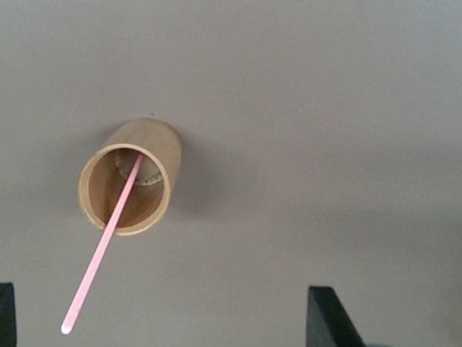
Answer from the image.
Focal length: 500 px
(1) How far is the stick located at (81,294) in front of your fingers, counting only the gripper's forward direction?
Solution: approximately 19 centimeters
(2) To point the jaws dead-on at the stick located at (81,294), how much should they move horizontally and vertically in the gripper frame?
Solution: left by 7 centimeters; down by 9 centimeters
